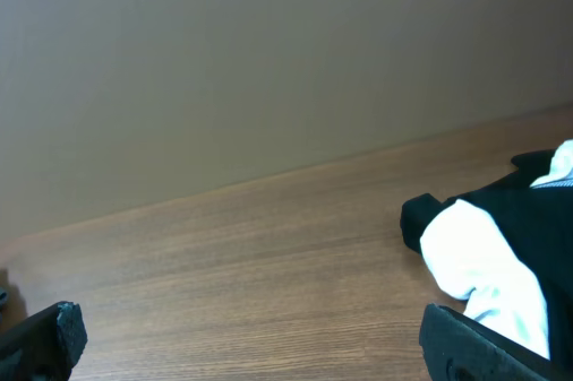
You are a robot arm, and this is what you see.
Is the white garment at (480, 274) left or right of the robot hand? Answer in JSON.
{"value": "right"}
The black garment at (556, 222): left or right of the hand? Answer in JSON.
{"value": "right"}
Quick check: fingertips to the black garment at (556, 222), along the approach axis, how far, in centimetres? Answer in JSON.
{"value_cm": 20.8}
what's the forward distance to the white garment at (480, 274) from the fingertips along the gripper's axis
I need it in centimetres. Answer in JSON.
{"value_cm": 15.9}
